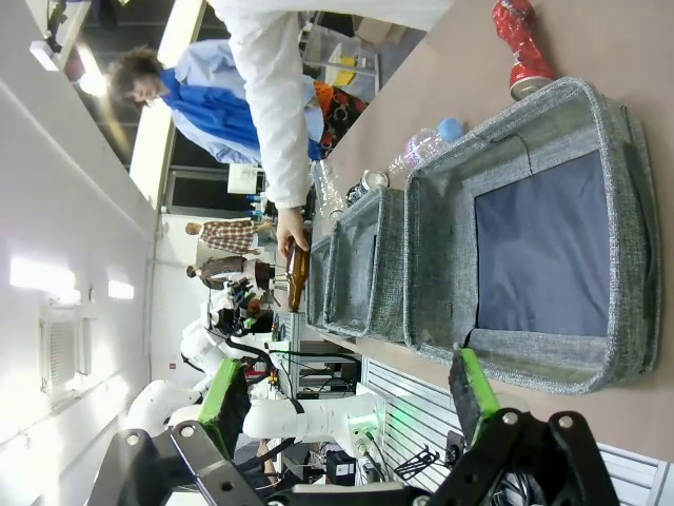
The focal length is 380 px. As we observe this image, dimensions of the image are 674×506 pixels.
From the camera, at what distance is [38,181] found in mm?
2052

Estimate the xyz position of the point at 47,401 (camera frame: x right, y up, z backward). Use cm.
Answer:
(-214.4, -103.9, -209.8)

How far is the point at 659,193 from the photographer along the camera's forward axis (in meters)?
0.213

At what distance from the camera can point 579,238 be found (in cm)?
29.3

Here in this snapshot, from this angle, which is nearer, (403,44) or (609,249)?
(609,249)

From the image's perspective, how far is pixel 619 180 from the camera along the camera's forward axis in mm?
198

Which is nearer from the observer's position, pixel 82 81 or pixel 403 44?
pixel 403 44

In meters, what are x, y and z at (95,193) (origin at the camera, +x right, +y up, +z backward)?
(-2.403, 0.666, -3.212)

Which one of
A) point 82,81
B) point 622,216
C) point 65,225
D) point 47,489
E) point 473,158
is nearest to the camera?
point 622,216

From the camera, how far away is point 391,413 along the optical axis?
95.3cm

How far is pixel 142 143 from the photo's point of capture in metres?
5.030

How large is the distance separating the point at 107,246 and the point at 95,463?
2318 mm

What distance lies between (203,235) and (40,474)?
387.0cm

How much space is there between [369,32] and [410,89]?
2158 mm

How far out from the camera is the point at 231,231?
5219 millimetres

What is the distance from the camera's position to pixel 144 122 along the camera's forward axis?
4.976m

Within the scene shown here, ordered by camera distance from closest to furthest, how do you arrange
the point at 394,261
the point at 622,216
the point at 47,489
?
the point at 622,216 < the point at 394,261 < the point at 47,489

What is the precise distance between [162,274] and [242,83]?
4988 millimetres

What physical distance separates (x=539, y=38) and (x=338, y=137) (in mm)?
1126

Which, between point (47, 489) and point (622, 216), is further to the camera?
point (47, 489)

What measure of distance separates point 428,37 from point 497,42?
22.5 centimetres

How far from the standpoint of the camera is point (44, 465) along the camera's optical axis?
6.006 ft

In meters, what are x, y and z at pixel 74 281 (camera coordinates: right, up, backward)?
(-2.321, -0.188, -2.798)
